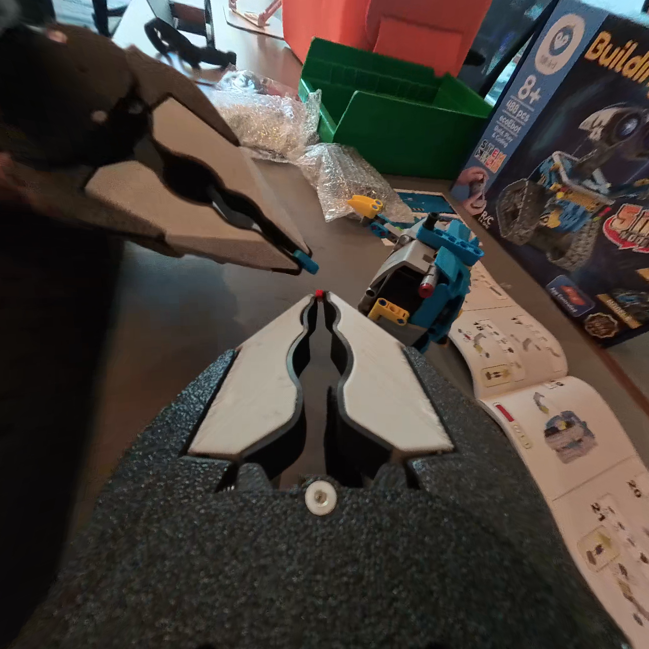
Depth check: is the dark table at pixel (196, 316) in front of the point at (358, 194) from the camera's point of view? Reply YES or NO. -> YES
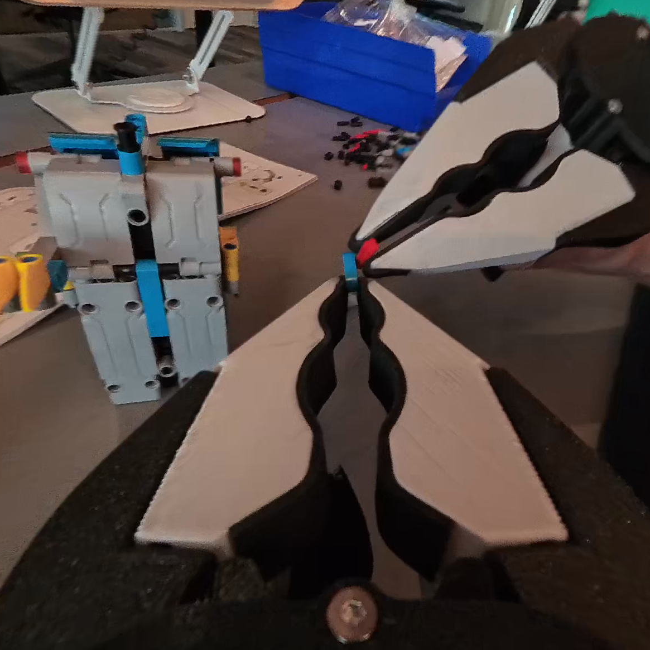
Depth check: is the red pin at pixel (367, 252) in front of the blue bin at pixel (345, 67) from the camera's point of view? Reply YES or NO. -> YES
